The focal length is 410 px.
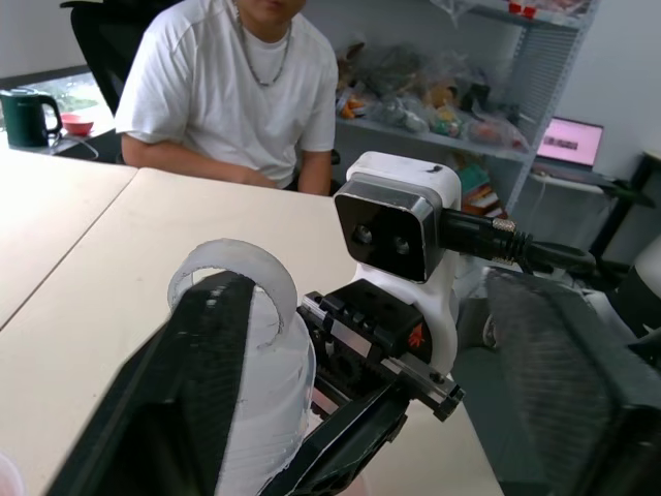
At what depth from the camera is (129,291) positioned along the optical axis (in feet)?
1.275

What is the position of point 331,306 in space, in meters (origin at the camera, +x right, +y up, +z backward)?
(-0.001, -0.023, -0.167)

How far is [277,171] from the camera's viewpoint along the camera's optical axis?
1.045 metres

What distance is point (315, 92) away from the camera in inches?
39.76

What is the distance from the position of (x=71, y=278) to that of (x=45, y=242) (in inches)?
2.88

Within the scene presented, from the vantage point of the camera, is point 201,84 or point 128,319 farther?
point 201,84

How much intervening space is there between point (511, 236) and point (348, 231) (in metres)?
0.066

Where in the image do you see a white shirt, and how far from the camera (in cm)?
(232, 83), 87.9 cm

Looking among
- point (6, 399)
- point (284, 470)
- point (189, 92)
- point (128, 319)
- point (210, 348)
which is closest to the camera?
point (210, 348)

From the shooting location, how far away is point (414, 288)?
182 mm

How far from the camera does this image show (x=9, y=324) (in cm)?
32.7

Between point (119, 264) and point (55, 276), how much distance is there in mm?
57

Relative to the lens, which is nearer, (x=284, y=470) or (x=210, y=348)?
(x=210, y=348)

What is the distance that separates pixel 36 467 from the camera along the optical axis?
239 mm

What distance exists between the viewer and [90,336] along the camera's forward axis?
334 mm

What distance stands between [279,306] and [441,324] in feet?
0.291

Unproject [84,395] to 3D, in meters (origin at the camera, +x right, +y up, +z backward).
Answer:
(-0.178, -0.104, -0.289)

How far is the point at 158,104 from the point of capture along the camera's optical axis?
828 mm
